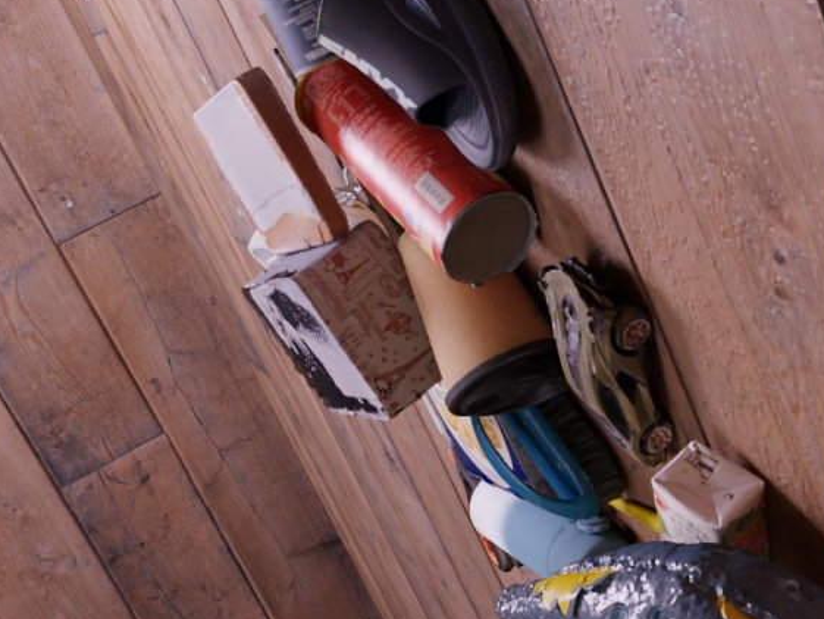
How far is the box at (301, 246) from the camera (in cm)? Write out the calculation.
Opposite edges: (207, 99), (412, 404)
Actual span across the view ≈ 27.5 cm
Span in pixels = sqrt((412 - 207)^2 + (404 - 99)^2) = 367 px
Focal length ≈ 1350 px
Depth = focal length * actual span / span in pixels = 1350 * 27.5 / 367 = 101.2 cm
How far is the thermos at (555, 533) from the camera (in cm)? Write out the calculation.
Opposite edges: (469, 497), (627, 544)
Actual span across the view ≈ 13.3 cm
Span in pixels = sqrt((627 - 469)^2 + (544 - 497)^2) = 165 px
Depth = focal length * actual span / span in pixels = 1350 * 13.3 / 165 = 108.8 cm
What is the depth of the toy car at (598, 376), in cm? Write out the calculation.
Opposite edges: (582, 264), (645, 465)
Actual span across the view ≈ 12.5 cm
Span in pixels = sqrt((645 - 582)^2 + (465 - 264)^2) = 211 px
Depth = focal length * actual span / span in pixels = 1350 * 12.5 / 211 = 80.0 cm
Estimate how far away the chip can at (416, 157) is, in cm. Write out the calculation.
Opposite edges: (316, 66), (518, 267)
Actual span across the view ≈ 18.9 cm
Span in pixels = sqrt((518 - 316)^2 + (267 - 66)^2) = 285 px
Depth = focal length * actual span / span in pixels = 1350 * 18.9 / 285 = 89.5 cm
